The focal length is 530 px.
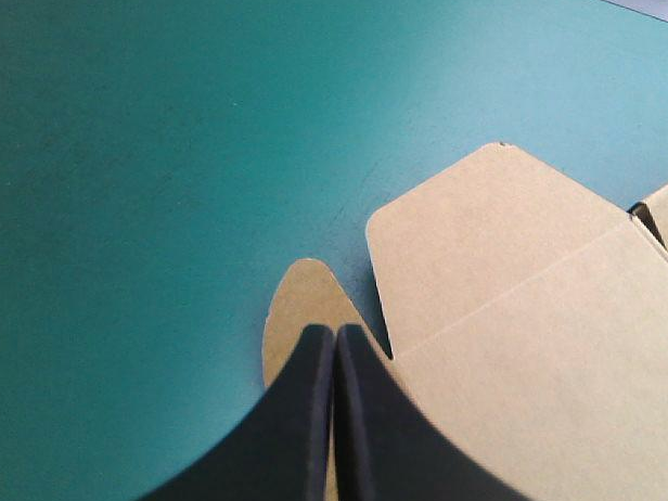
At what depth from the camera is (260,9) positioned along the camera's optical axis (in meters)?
0.538

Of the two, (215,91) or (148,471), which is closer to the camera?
(148,471)

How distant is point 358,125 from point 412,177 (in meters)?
0.072

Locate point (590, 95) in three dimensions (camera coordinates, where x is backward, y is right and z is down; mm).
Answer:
(-497, 238, -144)

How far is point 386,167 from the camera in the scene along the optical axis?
0.470m

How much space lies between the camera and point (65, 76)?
0.509 metres

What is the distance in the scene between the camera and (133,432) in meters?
0.390

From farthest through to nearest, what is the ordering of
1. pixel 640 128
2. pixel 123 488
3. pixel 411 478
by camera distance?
pixel 640 128 → pixel 123 488 → pixel 411 478

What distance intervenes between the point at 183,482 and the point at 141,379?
0.368 meters

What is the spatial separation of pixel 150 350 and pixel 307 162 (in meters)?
0.202

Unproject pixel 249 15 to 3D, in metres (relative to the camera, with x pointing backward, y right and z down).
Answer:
(-0.536, -0.086, -0.239)

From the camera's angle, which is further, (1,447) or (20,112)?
(20,112)

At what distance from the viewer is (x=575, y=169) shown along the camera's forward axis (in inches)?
18.46

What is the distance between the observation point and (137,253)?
0.441 metres

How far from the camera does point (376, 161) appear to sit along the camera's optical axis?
0.472m

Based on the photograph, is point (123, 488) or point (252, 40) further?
point (252, 40)

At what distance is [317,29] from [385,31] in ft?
0.224

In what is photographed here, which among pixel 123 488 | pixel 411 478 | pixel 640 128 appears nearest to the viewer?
pixel 411 478

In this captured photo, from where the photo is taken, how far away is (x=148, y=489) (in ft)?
1.238

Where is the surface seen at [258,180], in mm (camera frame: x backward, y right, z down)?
(-466, -66, -61)

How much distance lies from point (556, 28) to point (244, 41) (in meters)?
0.310

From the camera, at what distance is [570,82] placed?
1.649ft

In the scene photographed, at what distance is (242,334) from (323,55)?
28.1 centimetres
